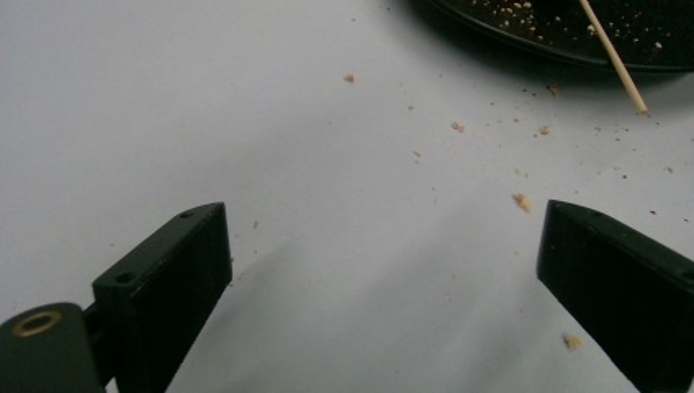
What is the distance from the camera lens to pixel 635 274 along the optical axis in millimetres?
64

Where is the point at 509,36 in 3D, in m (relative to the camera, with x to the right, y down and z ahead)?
(0.070, -0.068, 0.150)

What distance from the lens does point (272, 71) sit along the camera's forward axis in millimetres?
166

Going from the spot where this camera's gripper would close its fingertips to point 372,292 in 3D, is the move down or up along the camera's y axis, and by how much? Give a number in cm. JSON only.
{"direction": "down", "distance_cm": 2.4}

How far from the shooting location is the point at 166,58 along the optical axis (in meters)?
0.167

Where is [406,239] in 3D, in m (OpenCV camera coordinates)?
(0.021, 0.015, 0.123)

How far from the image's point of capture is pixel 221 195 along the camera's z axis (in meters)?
0.129

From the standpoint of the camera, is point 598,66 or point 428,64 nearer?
point 598,66

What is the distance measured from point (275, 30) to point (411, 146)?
9.8 cm

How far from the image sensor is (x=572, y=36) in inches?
6.84

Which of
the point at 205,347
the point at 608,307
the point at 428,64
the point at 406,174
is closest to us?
the point at 608,307

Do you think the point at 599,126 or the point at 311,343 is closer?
the point at 311,343

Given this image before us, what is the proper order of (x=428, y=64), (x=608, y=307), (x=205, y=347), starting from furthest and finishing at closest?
(x=428, y=64), (x=205, y=347), (x=608, y=307)

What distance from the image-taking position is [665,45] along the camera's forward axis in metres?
0.167

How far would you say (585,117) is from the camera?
0.160 metres

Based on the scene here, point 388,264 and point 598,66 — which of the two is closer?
point 388,264

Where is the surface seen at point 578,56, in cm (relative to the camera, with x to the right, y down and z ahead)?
(9.7, -5.8, 14.6)

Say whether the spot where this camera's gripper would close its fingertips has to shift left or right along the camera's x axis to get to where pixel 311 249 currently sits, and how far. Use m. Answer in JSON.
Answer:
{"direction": "left", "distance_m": 0.022}

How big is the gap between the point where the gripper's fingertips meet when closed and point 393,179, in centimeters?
2.8

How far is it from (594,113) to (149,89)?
0.202m

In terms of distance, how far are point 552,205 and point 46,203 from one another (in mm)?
160

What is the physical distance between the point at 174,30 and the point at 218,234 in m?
0.144

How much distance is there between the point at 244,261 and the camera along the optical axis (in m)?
0.116

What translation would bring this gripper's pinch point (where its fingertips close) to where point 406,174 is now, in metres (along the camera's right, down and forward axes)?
(0.013, -0.015, 0.026)

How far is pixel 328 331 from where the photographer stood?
106 mm

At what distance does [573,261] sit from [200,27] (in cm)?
19.1

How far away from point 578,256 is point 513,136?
0.281ft
